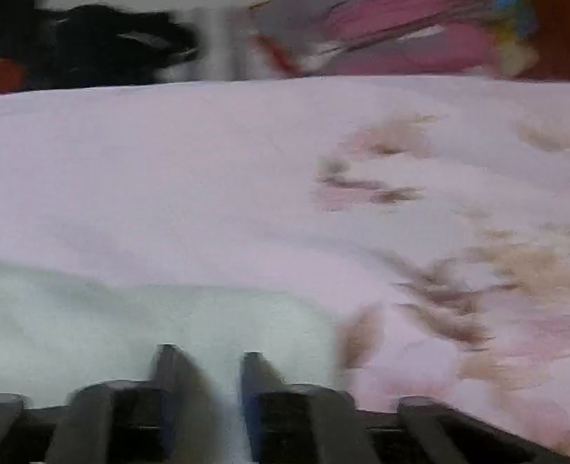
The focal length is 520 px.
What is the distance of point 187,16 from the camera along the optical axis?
1493 millimetres

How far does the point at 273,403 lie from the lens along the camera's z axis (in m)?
0.10

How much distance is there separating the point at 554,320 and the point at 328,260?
10.3 centimetres

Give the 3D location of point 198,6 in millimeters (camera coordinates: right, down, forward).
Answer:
(-268, -745, 1587)

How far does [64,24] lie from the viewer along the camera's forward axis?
96.2cm

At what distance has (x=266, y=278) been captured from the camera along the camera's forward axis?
212 millimetres

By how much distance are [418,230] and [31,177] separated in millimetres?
203

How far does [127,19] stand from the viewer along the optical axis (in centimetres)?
102.0

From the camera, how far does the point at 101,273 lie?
205mm

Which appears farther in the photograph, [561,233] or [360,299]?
[561,233]

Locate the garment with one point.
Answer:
(102, 309)

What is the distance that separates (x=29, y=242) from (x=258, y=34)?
3.979 feet

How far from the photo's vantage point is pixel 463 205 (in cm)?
25.6

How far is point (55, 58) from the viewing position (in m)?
0.96

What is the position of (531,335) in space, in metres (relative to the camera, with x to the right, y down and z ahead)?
(0.100, 0.040, 0.190)

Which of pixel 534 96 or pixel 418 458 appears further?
pixel 534 96

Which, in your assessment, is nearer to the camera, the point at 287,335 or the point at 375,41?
the point at 287,335

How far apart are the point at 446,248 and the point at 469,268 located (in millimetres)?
15
